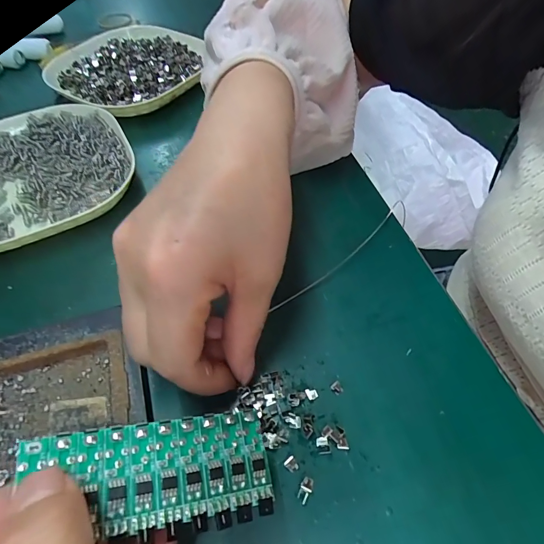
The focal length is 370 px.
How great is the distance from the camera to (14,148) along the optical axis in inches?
11.49

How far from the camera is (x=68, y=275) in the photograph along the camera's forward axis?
23.3 cm

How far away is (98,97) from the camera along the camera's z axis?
33.4 centimetres

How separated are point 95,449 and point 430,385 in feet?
0.51

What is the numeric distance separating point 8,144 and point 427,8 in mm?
320

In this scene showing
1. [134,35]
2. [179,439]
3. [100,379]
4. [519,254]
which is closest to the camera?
[179,439]

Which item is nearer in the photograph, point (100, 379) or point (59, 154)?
point (100, 379)

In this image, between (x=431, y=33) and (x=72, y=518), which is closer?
(x=72, y=518)

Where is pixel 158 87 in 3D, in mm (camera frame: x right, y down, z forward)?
(-107, -174, 346)

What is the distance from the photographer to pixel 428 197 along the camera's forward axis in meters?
0.61

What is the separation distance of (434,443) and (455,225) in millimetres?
513

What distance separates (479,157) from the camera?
756mm

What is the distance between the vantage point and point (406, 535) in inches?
6.00

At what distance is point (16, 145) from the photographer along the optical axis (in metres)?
0.29

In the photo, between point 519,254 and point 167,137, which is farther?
point 167,137

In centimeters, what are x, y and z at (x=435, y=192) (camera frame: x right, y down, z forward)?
(26.8, -13.1, 60.4)

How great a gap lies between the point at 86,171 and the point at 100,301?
11.4 cm

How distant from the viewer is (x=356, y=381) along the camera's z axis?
19.0cm

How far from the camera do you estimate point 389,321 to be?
0.21m

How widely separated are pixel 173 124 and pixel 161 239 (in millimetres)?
250

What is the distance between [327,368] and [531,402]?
0.17m

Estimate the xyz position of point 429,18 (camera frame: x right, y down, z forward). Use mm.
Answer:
(99, -160, 232)

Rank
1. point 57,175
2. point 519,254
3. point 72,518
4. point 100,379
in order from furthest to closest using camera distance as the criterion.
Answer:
point 57,175 → point 519,254 → point 100,379 → point 72,518
